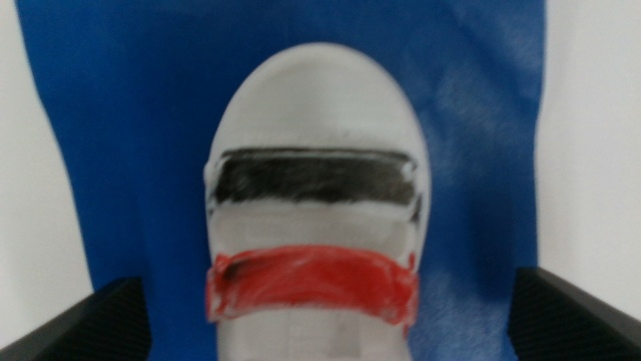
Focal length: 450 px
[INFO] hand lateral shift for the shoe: 8 mm to the left.
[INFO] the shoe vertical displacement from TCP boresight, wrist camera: 23 mm up.
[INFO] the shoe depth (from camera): 105 mm.
